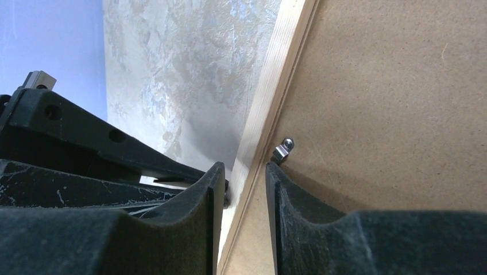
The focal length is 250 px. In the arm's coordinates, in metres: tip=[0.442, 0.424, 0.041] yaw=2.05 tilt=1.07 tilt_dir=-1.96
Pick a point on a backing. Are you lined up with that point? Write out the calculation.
Backing: at (390, 103)
Spot straight below the gripper: (253, 165)
Offset right in the image: about 0.073 m
Offset up in the image: about 0.038 m
Image right, in the arm's axes = (cos(yaw), sin(yaw)) = (cos(2.05), sin(2.05)) = (-0.461, 0.887)
Image up, in the arm's axes = (-sin(yaw), cos(yaw)) = (-0.887, -0.461)
Move = offset right * image right + offset up * image up = 0.073 * (-0.461, 0.887) + 0.038 * (-0.887, -0.461) = (-0.067, 0.047) m
Goal = tip + move = (0.442, 0.424) + (-0.067, 0.047) = (0.375, 0.471) m
Distance to move = sqrt((-0.067)^2 + 0.047^2) = 0.082 m
Lined up (within 0.02 m)? 0.082 >= 0.02, so no
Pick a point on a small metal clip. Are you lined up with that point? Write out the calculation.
Small metal clip: at (282, 150)
Spot straight below the gripper: (253, 165)
Offset right in the image: about 0.017 m
Offset up in the image: about 0.011 m
Image right, in the arm's axes = (cos(yaw), sin(yaw)) = (cos(2.05), sin(2.05)) = (-0.461, 0.887)
Image up, in the arm's axes = (-sin(yaw), cos(yaw)) = (-0.887, -0.461)
Move = offset right * image right + offset up * image up = 0.017 * (-0.461, 0.887) + 0.011 * (-0.887, -0.461) = (-0.018, 0.010) m
Goal = tip + move = (0.442, 0.424) + (-0.018, 0.010) = (0.424, 0.434) m
Distance to move = sqrt((-0.018)^2 + 0.010^2) = 0.021 m
Lined up (within 0.02 m)? 0.021 >= 0.02, so no
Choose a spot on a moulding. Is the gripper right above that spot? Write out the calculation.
Moulding: at (275, 80)
Spot straight below the gripper: (253, 165)
Offset right in the image: about 0.021 m
Offset up in the image: about 0.049 m
Image right, in the arm's axes = (cos(yaw), sin(yaw)) = (cos(2.05), sin(2.05)) = (-0.461, 0.887)
Image up, in the arm's axes = (-sin(yaw), cos(yaw)) = (-0.887, -0.461)
Move = offset right * image right + offset up * image up = 0.021 * (-0.461, 0.887) + 0.049 * (-0.887, -0.461) = (-0.053, -0.004) m
Goal = tip + move = (0.442, 0.424) + (-0.053, -0.004) = (0.389, 0.420) m
Distance to move = sqrt((-0.053)^2 + (-0.004)^2) = 0.053 m
Lined up (within 0.02 m)? 0.053 >= 0.02, so no
